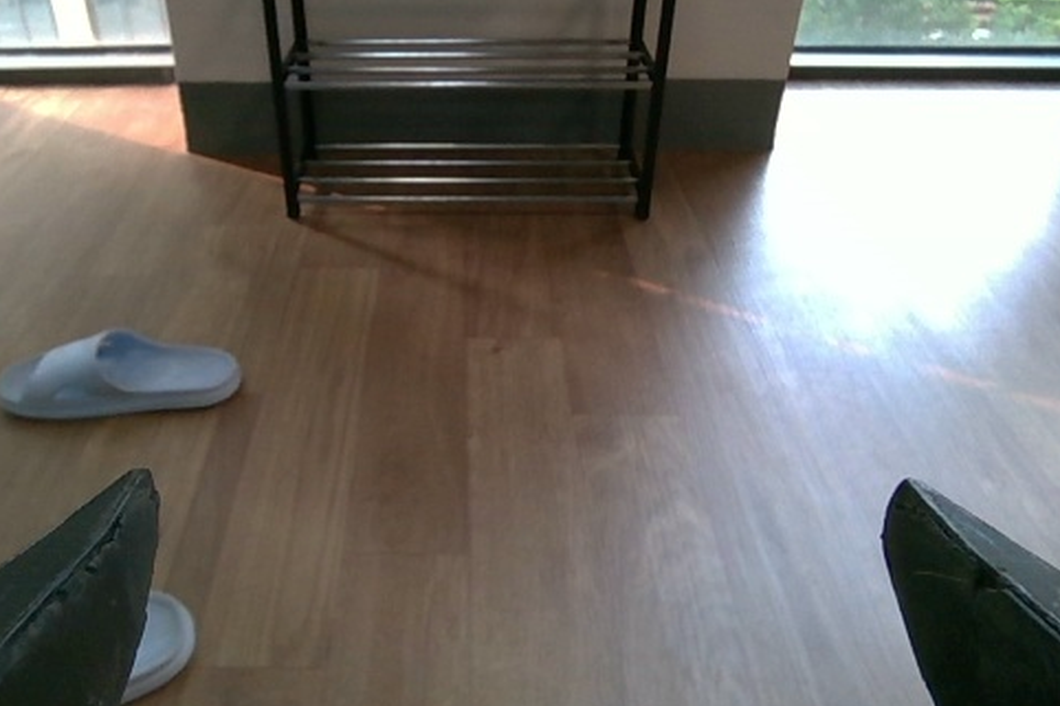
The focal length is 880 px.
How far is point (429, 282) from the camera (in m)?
1.089
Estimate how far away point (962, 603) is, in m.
0.084
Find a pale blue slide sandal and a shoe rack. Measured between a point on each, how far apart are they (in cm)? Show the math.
Pale blue slide sandal: at (111, 372), depth ≈ 87.4 cm
Shoe rack: at (610, 172), depth ≈ 132.8 cm
Offset in the image plane ≈ 64.0 cm
Depth offset = 132.8 - 87.4 = 45.4 cm
Distance = √(offset in the image plane² + depth offset²) = √(64.0² + 45.4²) = 78.5 cm
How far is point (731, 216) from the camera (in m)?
1.250
